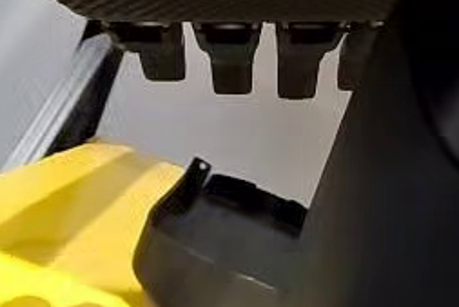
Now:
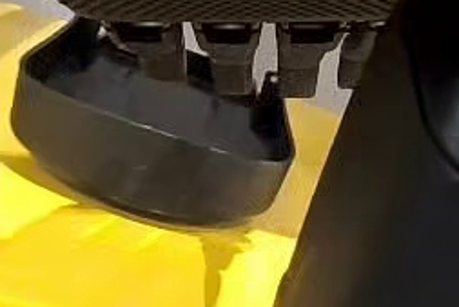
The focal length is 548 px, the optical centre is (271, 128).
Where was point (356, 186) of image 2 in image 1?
on the gripper
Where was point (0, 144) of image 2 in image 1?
[118, 279]
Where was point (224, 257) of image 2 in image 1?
out of view
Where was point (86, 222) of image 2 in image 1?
out of view
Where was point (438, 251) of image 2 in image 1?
on the gripper
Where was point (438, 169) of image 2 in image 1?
on the gripper
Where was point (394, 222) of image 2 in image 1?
on the gripper
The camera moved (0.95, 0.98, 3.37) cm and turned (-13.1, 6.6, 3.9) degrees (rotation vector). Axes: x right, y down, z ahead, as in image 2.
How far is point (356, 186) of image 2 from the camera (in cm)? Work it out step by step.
Same point in image 1: it moves with the camera, so can't triangulate
Estimated depth: about 7.8 cm
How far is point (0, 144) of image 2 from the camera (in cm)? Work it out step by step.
Same point in image 1: (118, 279)
Lens distortion: small
Without the rotation = (118, 279) rotated by (13.1, -6.6, -3.9) degrees = (61, 165)
Parallax in x = 61 - 0 = 61 px
Pixels from centre = 61 - 271 = -210 px
Depth = (focal length * move right - pixels from centre * move ahead) / parallax = (548 * 0.95 - (-210) * 3.37) / 61 = (520.6 - (-707.7)) / 61 = 1228.3 / 61 = 20.1 cm
